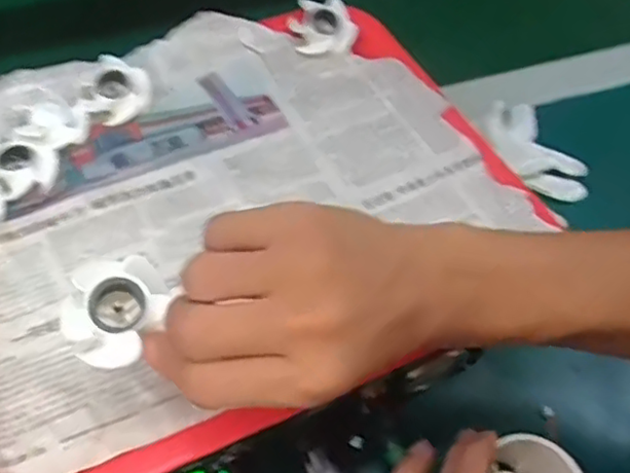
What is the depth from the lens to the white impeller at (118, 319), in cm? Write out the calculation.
Opposite edges: (145, 257), (82, 361)
Real size across the line of sight ≈ 4.9 cm
Size in pixels = √((145 − 82)² + (361 − 257)²) = 122 px
Focal length ≈ 650 px
Depth = focal length × real size / size in pixels = 650 × 4.9 / 122 = 26.1 cm
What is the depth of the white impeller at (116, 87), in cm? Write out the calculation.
Opposite edges: (81, 91), (152, 91)
Real size across the line of sight ≈ 4.6 cm
Size in pixels = 152 − 81 = 71 px
Depth = focal length × real size / size in pixels = 650 × 4.6 / 71 = 42.1 cm
